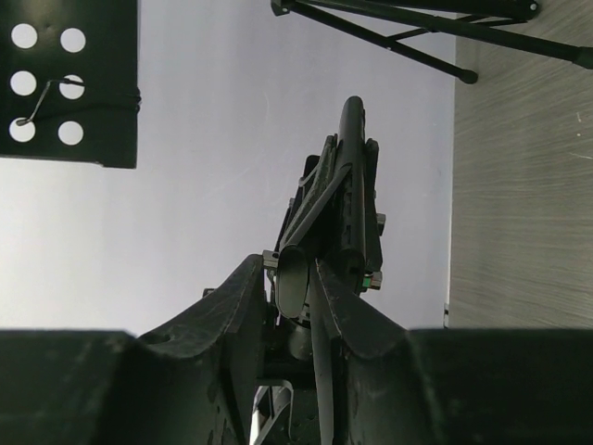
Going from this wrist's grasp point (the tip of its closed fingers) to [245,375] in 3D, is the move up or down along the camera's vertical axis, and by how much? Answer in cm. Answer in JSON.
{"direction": "down", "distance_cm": 2.2}

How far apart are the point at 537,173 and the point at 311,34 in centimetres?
43.3

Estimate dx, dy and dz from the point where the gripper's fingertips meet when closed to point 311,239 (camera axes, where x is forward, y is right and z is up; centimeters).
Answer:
(6.7, 1.2, 0.8)

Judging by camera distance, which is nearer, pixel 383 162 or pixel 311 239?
pixel 311 239

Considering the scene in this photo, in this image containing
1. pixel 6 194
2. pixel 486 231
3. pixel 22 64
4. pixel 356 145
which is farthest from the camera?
pixel 6 194

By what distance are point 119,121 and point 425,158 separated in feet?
1.728

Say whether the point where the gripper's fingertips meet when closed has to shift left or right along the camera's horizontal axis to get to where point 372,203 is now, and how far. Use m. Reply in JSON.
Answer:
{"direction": "right", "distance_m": 0.047}

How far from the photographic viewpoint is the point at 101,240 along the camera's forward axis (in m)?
0.660

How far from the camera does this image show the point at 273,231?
0.691 metres

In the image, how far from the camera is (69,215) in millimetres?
653

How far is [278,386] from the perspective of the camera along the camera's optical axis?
33.0 cm

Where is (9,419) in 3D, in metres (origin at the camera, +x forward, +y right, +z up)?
(0.030, -0.022, -0.015)

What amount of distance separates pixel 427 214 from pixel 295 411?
496 millimetres

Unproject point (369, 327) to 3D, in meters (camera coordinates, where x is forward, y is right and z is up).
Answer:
(0.083, 0.015, -0.022)

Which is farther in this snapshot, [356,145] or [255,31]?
[255,31]

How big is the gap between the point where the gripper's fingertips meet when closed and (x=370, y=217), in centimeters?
9.3

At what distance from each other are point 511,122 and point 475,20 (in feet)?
0.445

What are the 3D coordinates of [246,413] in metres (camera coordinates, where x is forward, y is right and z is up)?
(0.104, -0.013, -0.050)

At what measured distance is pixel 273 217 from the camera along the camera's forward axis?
691mm

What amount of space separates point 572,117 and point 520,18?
0.457 ft

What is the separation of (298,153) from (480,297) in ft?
1.193

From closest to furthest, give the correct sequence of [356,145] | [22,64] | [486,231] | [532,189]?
[356,145]
[22,64]
[532,189]
[486,231]

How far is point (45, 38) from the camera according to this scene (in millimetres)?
365

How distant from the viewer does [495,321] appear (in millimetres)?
523

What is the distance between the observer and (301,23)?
0.683 meters

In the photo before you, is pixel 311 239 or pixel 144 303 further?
pixel 144 303

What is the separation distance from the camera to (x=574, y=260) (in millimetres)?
399
